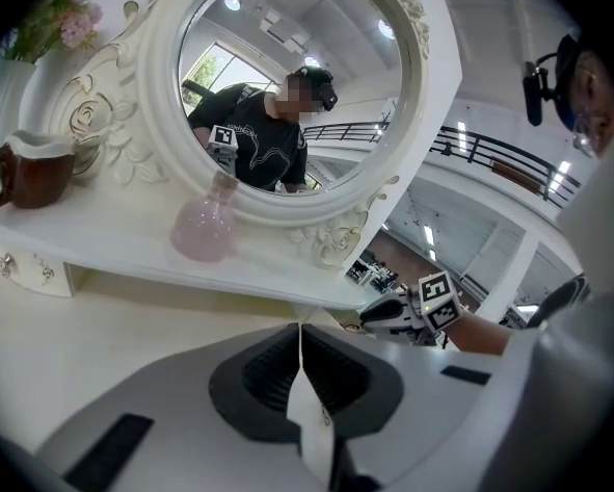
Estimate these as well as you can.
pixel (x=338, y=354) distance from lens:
67 millimetres.
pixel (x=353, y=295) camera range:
400 millimetres.
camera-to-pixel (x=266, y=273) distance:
246 millimetres.
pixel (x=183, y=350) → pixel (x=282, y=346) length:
167 millimetres.
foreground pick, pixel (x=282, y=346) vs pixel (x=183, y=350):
Pixel (x=282, y=346).
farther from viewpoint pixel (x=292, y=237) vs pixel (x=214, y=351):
Pixel (x=292, y=237).
